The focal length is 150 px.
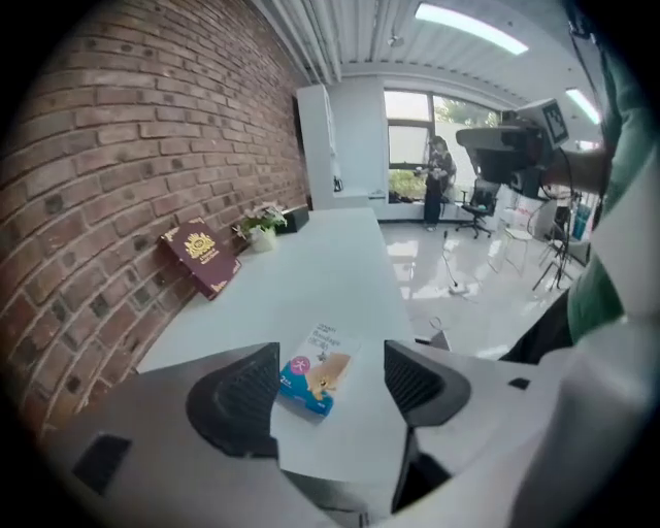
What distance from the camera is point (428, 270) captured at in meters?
1.52

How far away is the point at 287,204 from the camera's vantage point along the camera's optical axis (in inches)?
45.26

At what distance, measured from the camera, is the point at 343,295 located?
0.35 m

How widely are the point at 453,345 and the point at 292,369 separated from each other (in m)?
1.16

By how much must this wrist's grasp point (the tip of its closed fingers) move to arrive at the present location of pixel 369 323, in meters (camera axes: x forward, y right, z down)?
(0.171, 0.064, 0.059)

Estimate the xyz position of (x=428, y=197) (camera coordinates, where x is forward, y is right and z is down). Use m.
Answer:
(2.275, 1.637, -1.140)

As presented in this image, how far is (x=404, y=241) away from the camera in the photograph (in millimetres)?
2129

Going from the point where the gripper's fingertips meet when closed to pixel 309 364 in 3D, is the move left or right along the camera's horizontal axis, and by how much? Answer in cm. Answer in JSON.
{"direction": "left", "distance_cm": 4.3}

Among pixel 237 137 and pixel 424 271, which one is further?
pixel 424 271

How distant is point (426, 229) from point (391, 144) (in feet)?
5.37

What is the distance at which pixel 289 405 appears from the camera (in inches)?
6.76

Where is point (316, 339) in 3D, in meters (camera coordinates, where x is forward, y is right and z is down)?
(0.261, -0.029, 0.135)

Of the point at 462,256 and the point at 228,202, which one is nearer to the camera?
the point at 228,202

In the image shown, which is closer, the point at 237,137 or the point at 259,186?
the point at 237,137

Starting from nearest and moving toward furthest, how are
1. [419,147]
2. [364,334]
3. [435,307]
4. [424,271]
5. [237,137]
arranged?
1. [364,334]
2. [237,137]
3. [435,307]
4. [424,271]
5. [419,147]

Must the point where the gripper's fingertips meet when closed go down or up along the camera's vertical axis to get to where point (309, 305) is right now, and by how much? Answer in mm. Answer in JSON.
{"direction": "down", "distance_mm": 40}

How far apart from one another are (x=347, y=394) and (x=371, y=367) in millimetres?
55

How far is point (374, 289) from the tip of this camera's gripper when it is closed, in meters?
0.27

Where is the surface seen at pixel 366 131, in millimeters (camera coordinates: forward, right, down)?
(2028, 557, -2153)

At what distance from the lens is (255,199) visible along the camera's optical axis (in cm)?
74.7

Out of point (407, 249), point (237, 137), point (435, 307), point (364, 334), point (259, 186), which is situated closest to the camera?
point (364, 334)

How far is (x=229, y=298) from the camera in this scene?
0.38 m

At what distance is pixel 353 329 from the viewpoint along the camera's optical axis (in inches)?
10.82

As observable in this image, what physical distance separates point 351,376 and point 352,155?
2869 millimetres

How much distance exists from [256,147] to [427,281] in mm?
1746

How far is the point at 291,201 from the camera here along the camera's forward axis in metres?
1.22

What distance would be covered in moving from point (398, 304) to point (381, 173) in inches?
106.98
